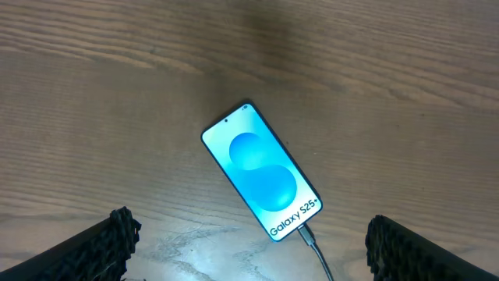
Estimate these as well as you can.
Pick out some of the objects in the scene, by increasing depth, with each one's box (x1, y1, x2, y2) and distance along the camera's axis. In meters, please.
smartphone: [201, 101, 322, 241]; 0.301 m
black charging cable: [298, 224, 334, 281]; 0.302 m

